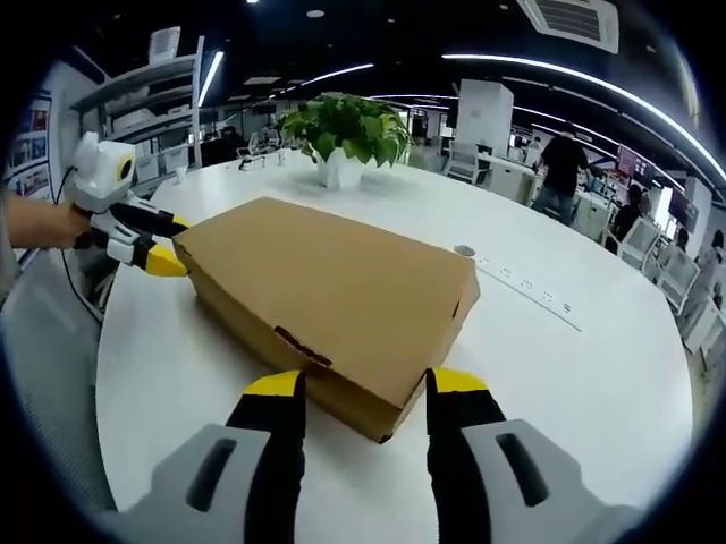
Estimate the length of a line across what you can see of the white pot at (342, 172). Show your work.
True span ≈ 13.9 cm
Edge pixels: (319, 169), (365, 166)
Span in the image = √((365 − 319)² + (169 − 166)²) = 46 px
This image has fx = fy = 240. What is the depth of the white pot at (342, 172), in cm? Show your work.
Distance from the camera = focal length × true span / span in the image = 240 × 13.9 / 46 = 72.5 cm
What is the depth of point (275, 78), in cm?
456.7
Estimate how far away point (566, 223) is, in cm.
184.3
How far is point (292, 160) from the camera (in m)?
1.172
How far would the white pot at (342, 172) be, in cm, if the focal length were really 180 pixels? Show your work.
Distance from the camera = focal length × true span / span in the image = 180 × 13.9 / 46 = 54.4 cm
